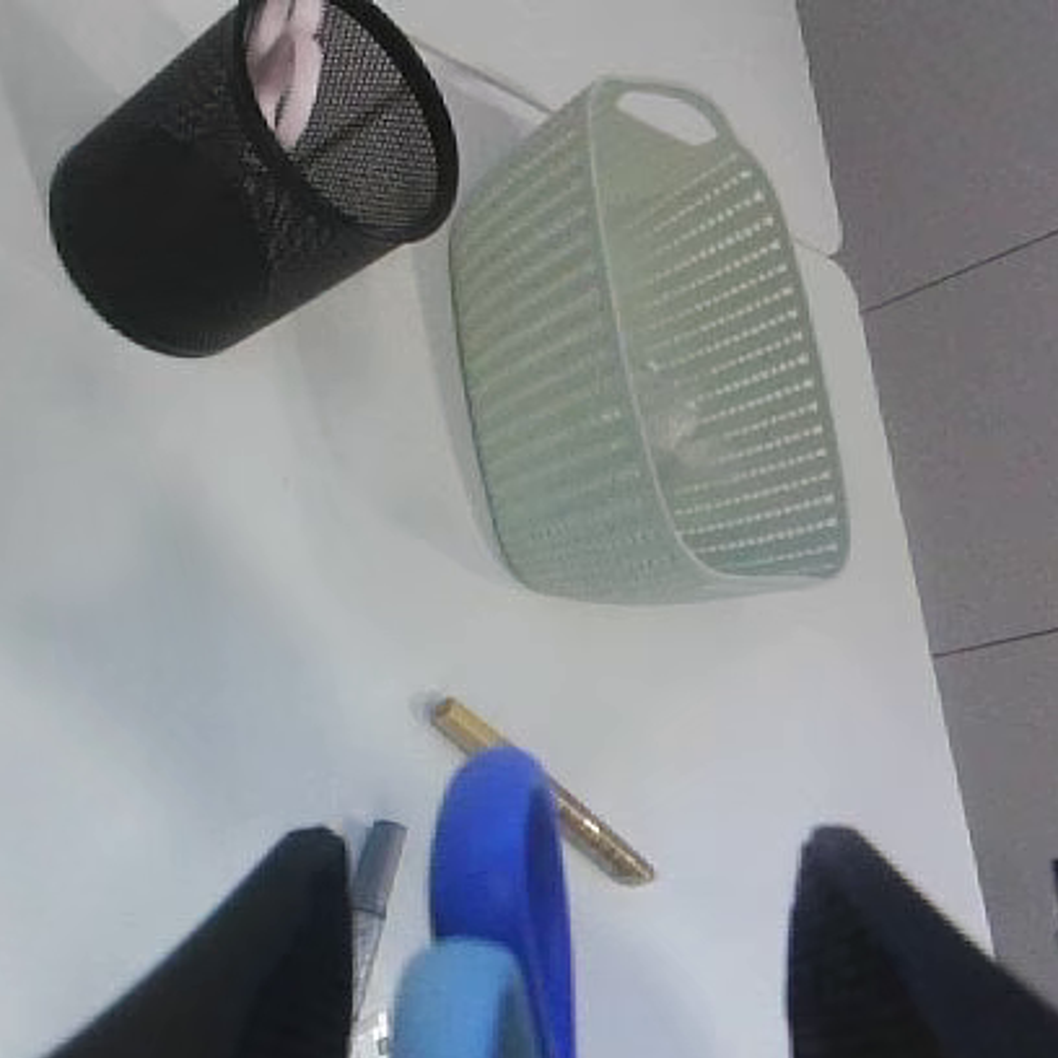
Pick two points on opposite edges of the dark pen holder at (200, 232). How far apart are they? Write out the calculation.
Real size ≈ 12.8 cm
Edges: (69, 267), (424, 67)
Size in the image = √((424 - 69)² + (267 - 67)²) = 407 px
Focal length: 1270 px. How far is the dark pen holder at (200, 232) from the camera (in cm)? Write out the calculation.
Depth = focal length × real size / size in the image = 1270 × 12.8 / 407 = 39.9 cm
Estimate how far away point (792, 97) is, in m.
0.871
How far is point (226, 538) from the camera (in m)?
0.425
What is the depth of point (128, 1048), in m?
0.081
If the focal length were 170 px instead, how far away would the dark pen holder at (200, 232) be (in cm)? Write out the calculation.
Depth = focal length × real size / size in the image = 170 × 12.8 / 407 = 5.3 cm
